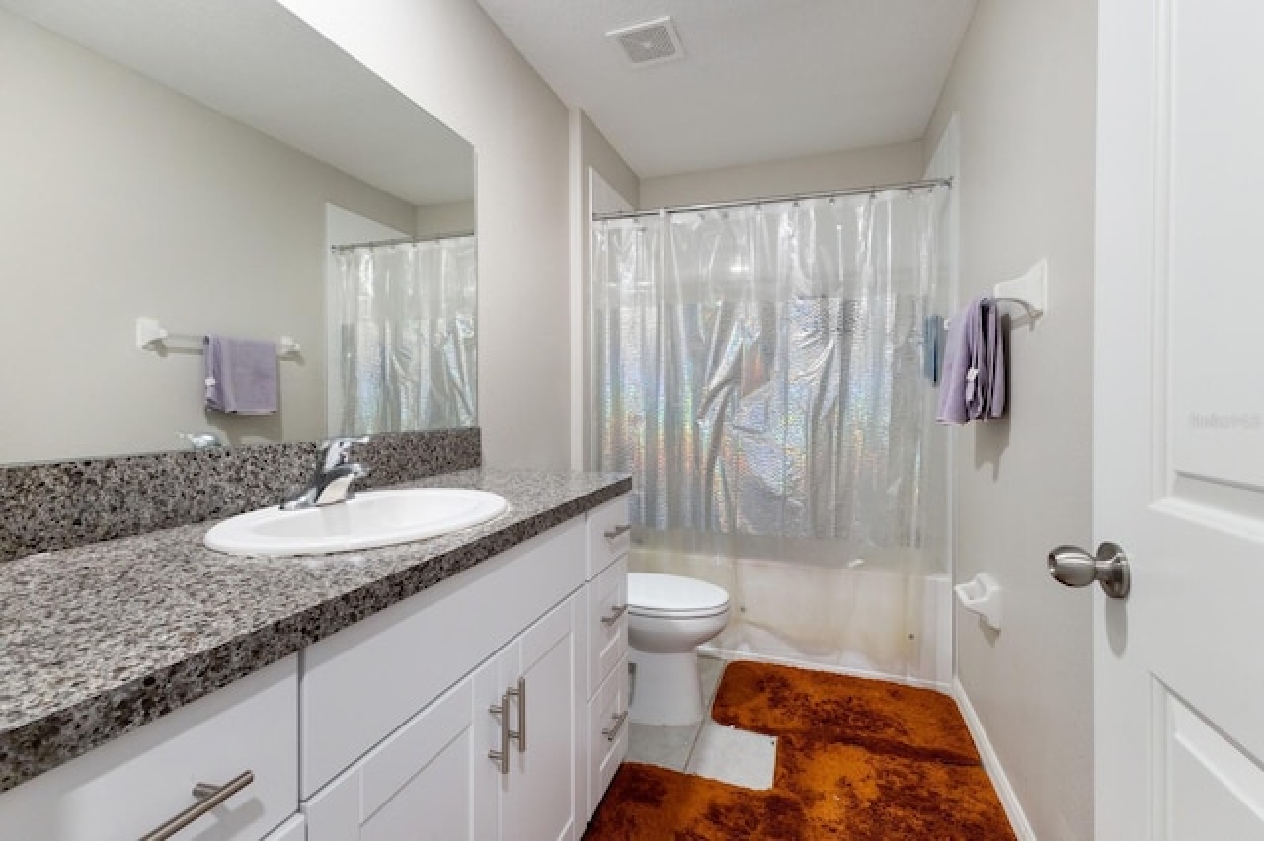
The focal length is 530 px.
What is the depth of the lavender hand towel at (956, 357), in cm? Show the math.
Opposite edges: (963, 309), (956, 425)
True size ≈ 32.6 cm
Size in the image = √((963 − 956)² + (425 − 309)²) = 116 px
Distance from the camera = focal length × true size / size in the image = 530 × 32.6 / 116 = 148.9 cm
